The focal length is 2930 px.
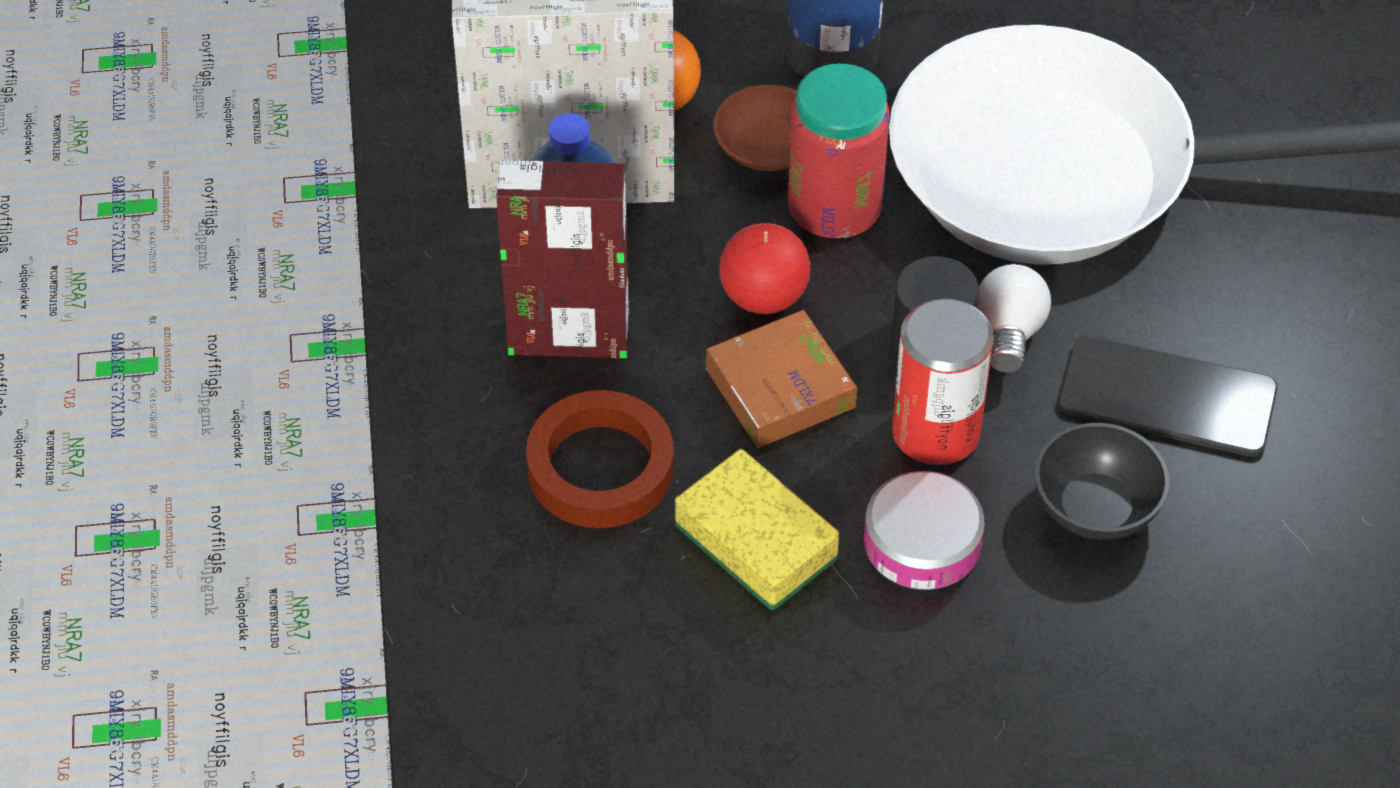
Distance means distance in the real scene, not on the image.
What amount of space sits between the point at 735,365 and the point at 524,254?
7.21 inches

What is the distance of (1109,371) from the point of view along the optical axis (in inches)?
87.11

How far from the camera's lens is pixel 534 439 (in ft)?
7.062

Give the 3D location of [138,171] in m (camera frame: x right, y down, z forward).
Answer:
(-0.660, -0.262, 3.444)

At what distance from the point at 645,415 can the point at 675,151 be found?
0.936 ft

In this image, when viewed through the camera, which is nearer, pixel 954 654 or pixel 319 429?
pixel 954 654

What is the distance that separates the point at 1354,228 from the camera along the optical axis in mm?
2310

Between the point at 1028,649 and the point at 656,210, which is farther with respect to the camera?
the point at 656,210

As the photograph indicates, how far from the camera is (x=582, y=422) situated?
2.181 meters

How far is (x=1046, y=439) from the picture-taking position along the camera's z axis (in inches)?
85.98

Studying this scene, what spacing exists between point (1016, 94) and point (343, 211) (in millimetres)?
1220

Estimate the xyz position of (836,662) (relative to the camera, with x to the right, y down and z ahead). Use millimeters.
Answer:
(96, 189, 2065)

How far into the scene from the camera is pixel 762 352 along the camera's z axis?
219.9 centimetres

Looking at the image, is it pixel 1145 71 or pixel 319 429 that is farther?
pixel 319 429

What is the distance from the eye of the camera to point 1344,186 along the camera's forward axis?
2.337 meters

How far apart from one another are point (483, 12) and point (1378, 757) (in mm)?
833

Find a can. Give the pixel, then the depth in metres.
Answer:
(941, 381), 2.084 metres

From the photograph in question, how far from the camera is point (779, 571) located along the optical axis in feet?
6.790

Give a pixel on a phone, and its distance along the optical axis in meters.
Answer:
(1169, 395), 2.199 meters
